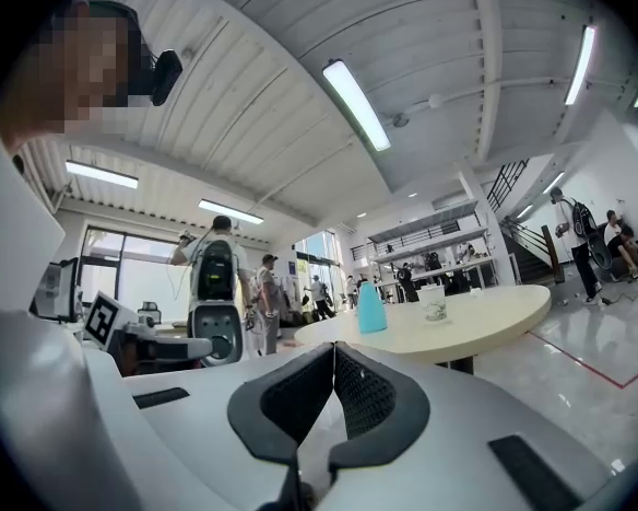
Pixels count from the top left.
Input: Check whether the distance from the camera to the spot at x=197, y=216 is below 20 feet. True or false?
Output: True.
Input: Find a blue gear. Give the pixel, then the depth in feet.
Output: I can't see the blue gear here.
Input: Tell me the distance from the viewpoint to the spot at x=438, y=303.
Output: Looks like 1.1 feet.
